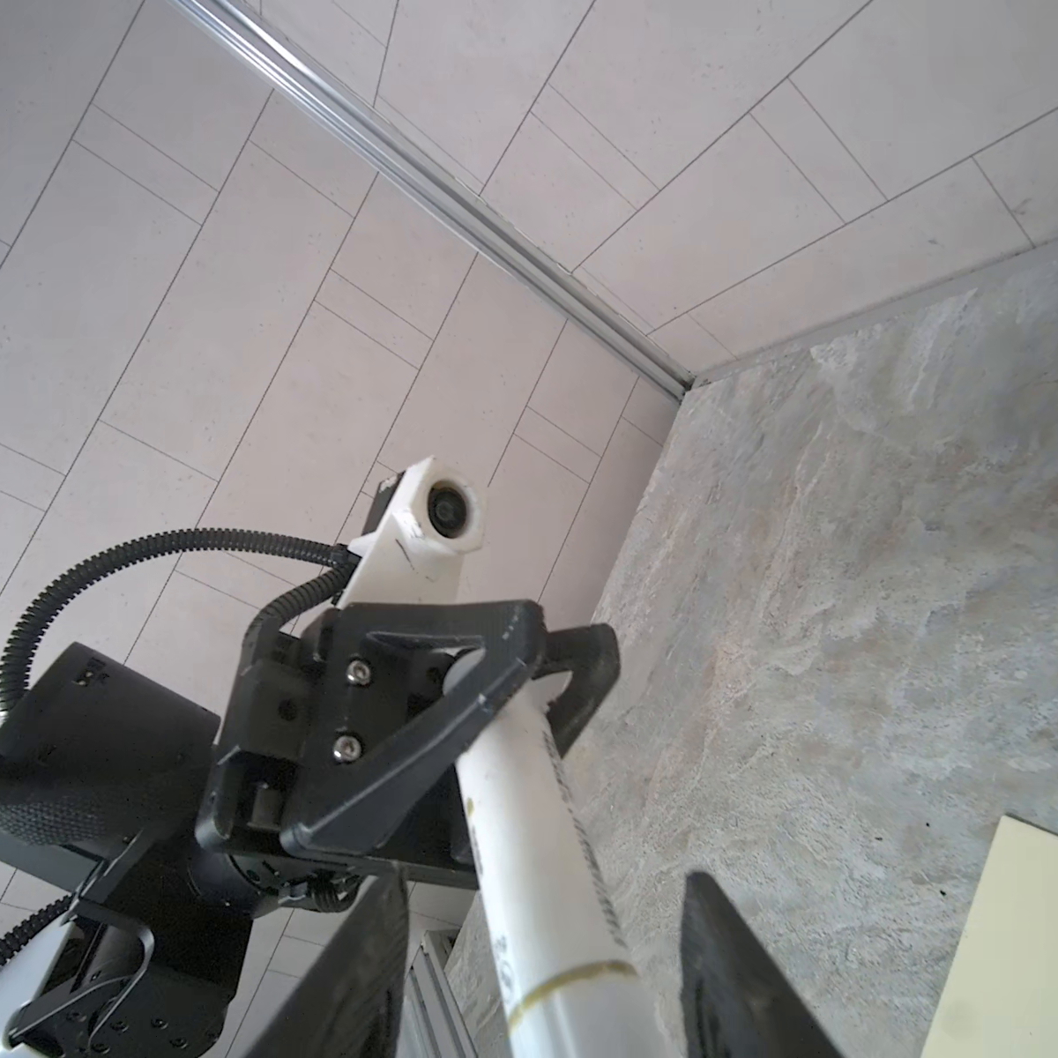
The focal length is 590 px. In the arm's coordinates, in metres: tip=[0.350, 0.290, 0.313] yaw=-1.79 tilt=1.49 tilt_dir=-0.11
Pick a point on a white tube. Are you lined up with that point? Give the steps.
White tube: at (574, 994)
Going straight down, the gripper lands at: (634, 953)
Gap right in the image ≈ -0.008 m
Gap up in the image ≈ -0.005 m
Image right, in the arm's axes = (cos(yaw), sin(yaw)) = (cos(-1.79), sin(-1.79)) = (-0.217, -0.976)
Image up, in the arm's axes = (-sin(yaw), cos(yaw)) = (0.976, -0.217)
Move = gap right × image right + gap up × image up = -0.008 × (-0.217, -0.976) + (-0.005) × (0.976, -0.217) = (-0.003, 0.009) m
Target = tip + move = (0.350, 0.290) + (-0.003, 0.009) = (0.347, 0.299) m
Length of the move = √((-0.003)² + 0.009²) = 0.009 m
Lined up (within 0.02 m)? 0.009 < 0.02, so yes
